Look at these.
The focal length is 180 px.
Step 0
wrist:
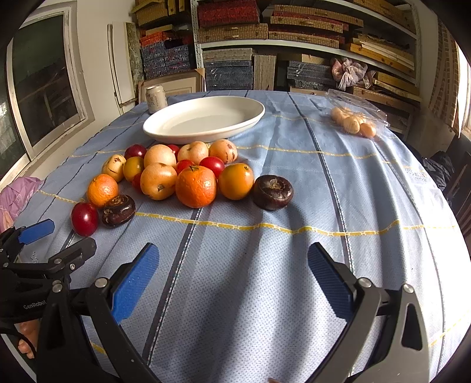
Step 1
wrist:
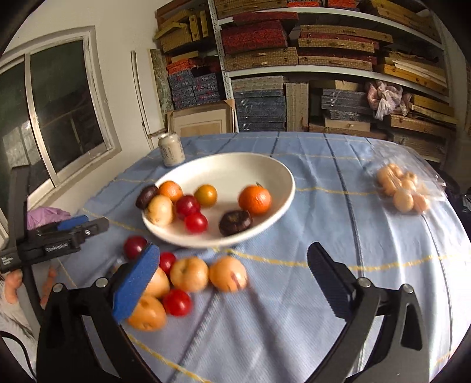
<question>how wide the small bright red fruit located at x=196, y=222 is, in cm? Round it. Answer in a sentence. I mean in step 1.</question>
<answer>I'd say 3 cm.</answer>
